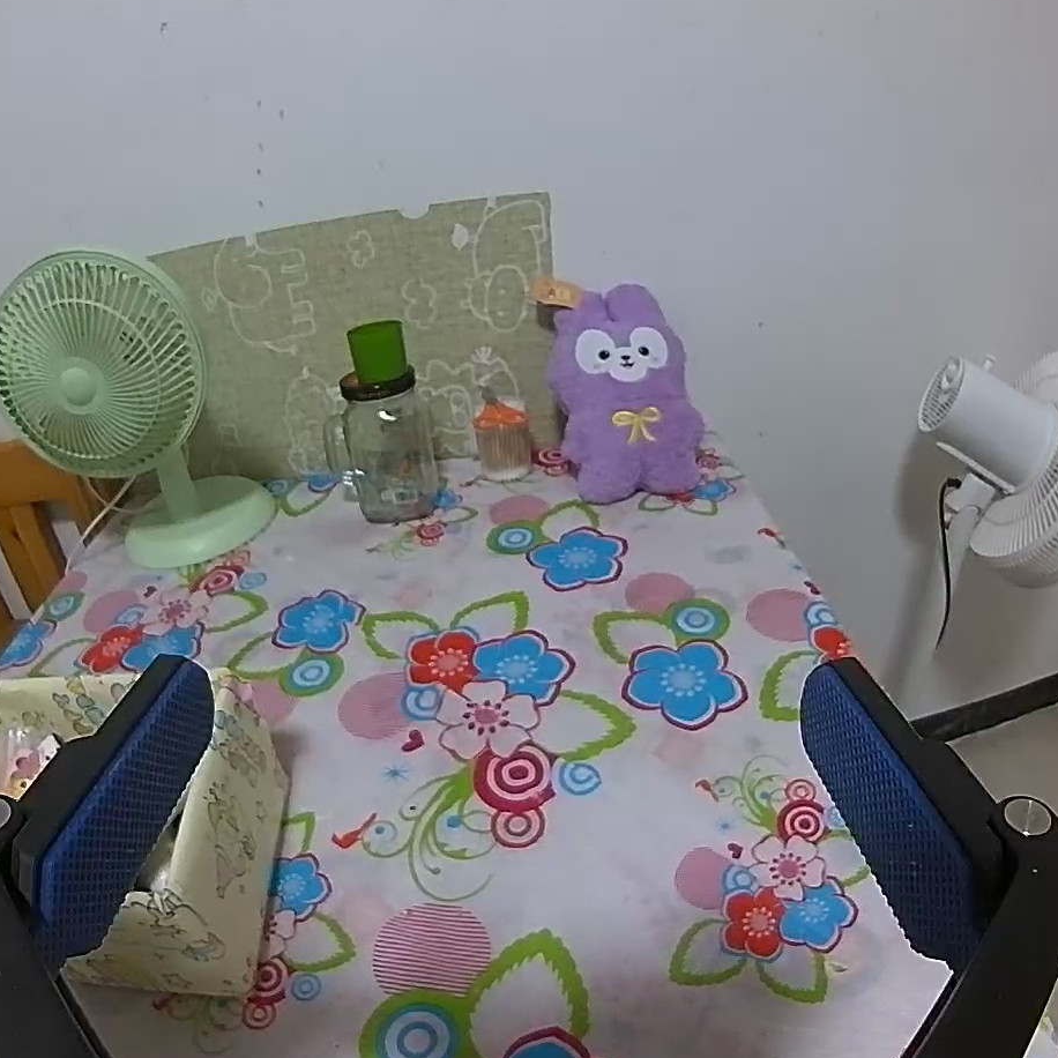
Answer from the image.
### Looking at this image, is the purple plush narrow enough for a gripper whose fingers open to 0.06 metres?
No

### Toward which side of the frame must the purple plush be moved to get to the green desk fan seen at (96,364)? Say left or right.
Left

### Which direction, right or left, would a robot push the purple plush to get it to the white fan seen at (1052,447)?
Right

